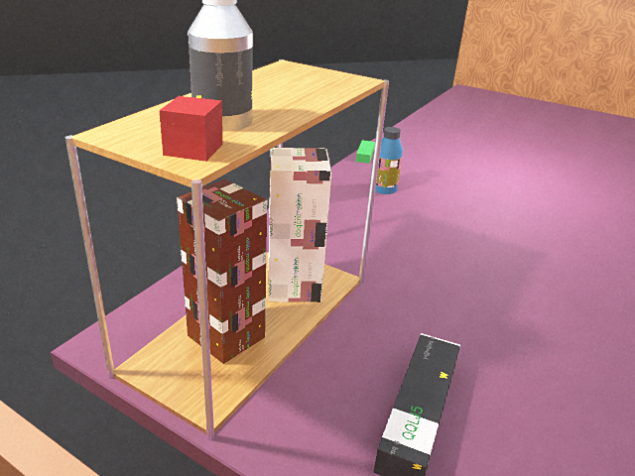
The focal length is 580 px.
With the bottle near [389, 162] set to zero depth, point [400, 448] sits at -51.6 cm.
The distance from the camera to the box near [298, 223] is 73.9 cm.
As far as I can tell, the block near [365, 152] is 124.4 cm from the camera.
